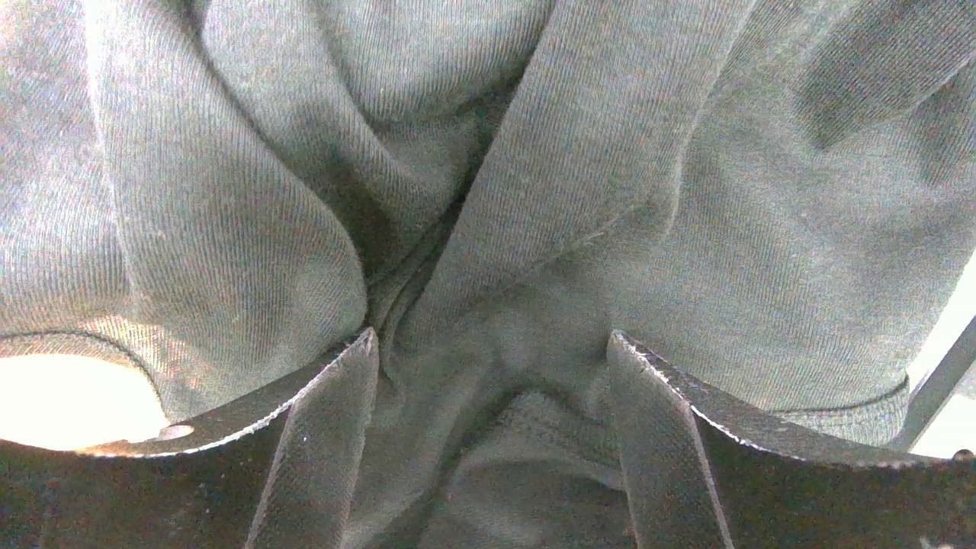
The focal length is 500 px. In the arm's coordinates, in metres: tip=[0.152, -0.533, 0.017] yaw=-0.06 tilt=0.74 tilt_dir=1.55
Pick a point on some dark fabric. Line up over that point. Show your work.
Dark fabric: at (642, 172)
Where the gripper would land: (492, 342)
Offset right in the image ≈ 0.035 m
Offset up in the image ≈ 0.048 m
Image right, in the arm's axes = (cos(yaw), sin(yaw)) = (cos(-0.06), sin(-0.06)) = (0.998, -0.060)
Image up, in the arm's axes = (-sin(yaw), cos(yaw)) = (0.060, 0.998)
Move = offset right × image right + offset up × image up = 0.035 × (0.998, -0.060) + 0.048 × (0.060, 0.998) = (0.038, 0.046) m
Goal = tip + move = (0.152, -0.533) + (0.038, 0.046) = (0.190, -0.487) m
Distance to move = √(0.038² + 0.046²) = 0.060 m
Already lined up (within 0.02 m)? 0.060 ≥ 0.02, so no
